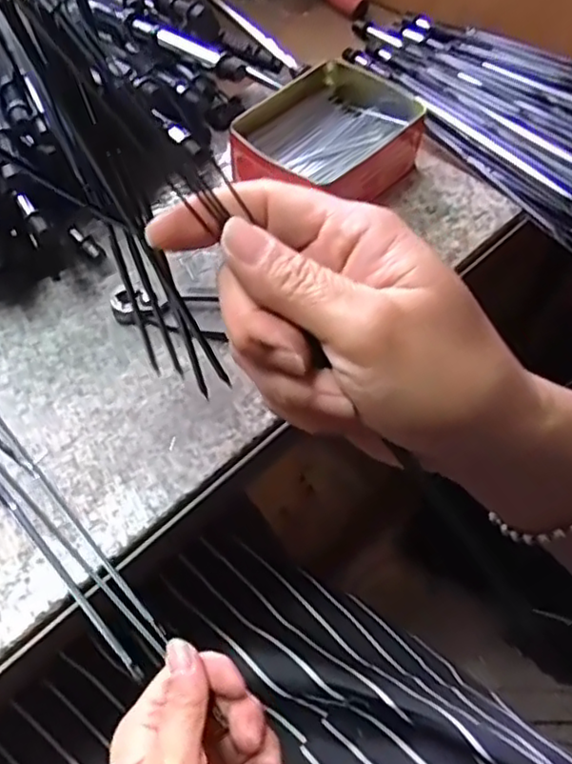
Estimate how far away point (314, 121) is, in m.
0.458
